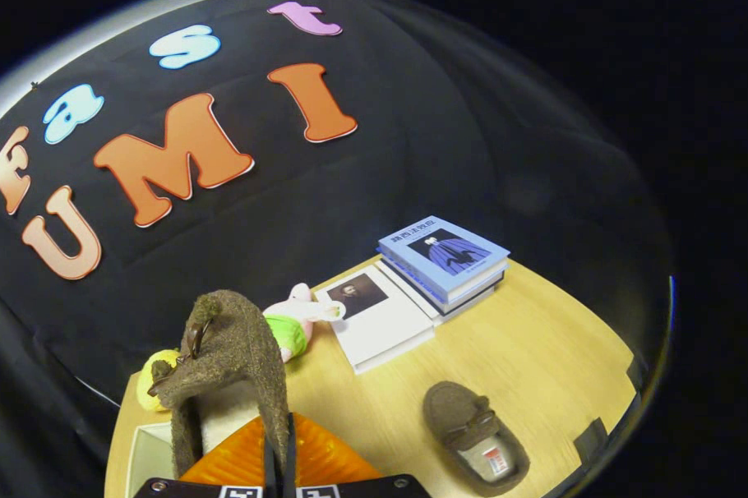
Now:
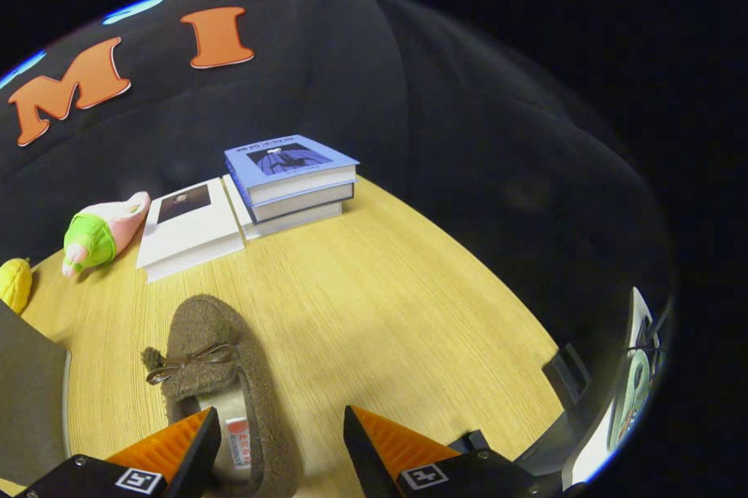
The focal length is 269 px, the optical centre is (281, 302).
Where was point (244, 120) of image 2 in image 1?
[369, 200]
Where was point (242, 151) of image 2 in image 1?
[399, 241]
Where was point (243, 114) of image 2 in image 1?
[367, 194]
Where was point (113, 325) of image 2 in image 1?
[338, 414]
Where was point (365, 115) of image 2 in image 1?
[460, 178]
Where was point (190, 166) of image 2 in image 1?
[330, 249]
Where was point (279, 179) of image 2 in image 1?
[465, 280]
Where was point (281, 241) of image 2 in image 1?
[460, 324]
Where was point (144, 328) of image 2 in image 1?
[374, 411]
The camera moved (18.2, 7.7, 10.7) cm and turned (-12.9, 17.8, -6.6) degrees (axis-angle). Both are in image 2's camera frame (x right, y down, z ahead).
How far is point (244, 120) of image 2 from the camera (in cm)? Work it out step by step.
In image 1: (369, 200)
Lens distortion: too large to triangulate
Depth ≈ 53.8 cm
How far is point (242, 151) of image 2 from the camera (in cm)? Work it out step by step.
In image 1: (399, 241)
Lens distortion: too large to triangulate
Depth ≈ 44.0 cm
